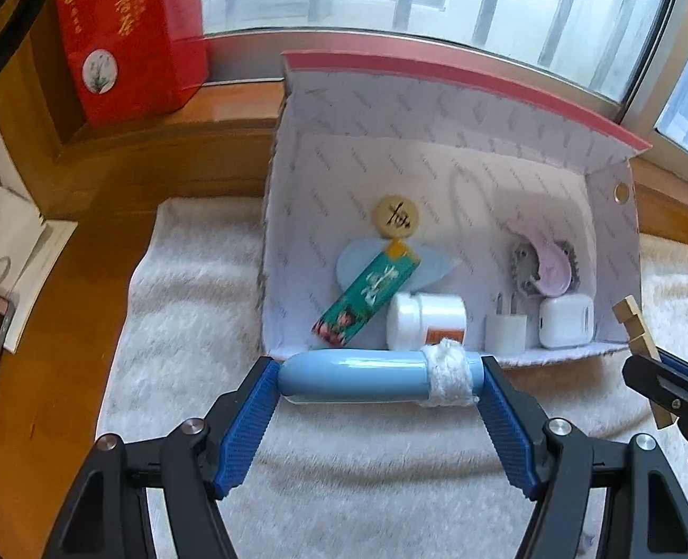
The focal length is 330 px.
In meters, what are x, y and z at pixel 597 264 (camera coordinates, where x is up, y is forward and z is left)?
(0.013, 0.232, -0.232)

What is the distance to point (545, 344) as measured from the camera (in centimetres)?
21.2

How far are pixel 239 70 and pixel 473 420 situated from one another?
41.4cm

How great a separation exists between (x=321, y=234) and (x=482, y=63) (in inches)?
11.16

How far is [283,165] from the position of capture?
202 millimetres

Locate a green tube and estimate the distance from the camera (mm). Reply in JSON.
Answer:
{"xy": [368, 294], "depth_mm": 200}

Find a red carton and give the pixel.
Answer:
[125, 21]

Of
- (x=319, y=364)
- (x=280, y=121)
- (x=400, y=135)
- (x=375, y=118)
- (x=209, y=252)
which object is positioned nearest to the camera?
(x=319, y=364)

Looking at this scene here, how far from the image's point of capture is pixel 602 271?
0.226 metres

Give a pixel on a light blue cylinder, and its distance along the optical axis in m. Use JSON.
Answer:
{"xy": [352, 377], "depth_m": 0.099}

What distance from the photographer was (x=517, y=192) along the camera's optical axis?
0.771 ft

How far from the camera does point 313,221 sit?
0.750 ft

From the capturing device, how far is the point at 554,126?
180mm

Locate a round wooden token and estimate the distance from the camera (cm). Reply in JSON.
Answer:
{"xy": [396, 217], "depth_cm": 21.7}

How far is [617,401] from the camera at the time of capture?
0.184m

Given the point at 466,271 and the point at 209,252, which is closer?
the point at 466,271

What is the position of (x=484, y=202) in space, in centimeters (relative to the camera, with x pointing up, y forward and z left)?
(6.1, 23.3, -11.0)

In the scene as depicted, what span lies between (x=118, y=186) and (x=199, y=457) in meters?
0.319

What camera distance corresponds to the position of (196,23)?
0.742 ft

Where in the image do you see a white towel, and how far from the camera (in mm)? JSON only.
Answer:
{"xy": [368, 503], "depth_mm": 162}

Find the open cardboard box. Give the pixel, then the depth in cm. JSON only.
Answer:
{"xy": [421, 159], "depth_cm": 23.5}

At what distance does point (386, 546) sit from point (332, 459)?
68 millimetres

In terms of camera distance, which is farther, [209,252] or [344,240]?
[209,252]
